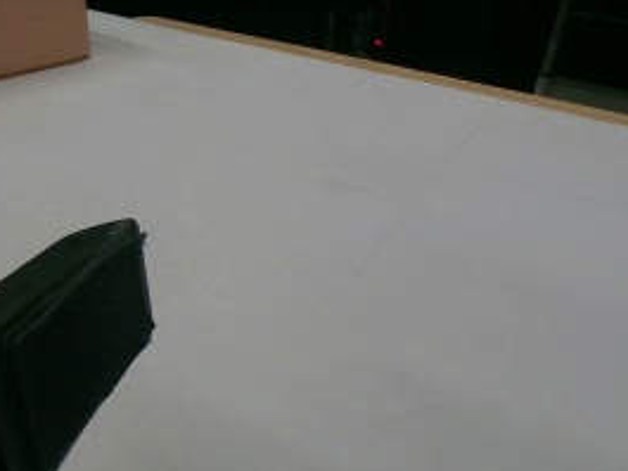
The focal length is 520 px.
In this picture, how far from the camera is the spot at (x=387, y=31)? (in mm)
2097 millimeters
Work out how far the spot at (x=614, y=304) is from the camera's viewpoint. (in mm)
217 millimeters
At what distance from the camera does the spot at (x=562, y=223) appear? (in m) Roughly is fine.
0.27 meters
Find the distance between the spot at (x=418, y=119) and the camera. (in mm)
390 millimeters
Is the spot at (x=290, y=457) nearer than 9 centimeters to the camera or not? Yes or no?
No
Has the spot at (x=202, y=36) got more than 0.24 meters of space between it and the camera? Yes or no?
Yes
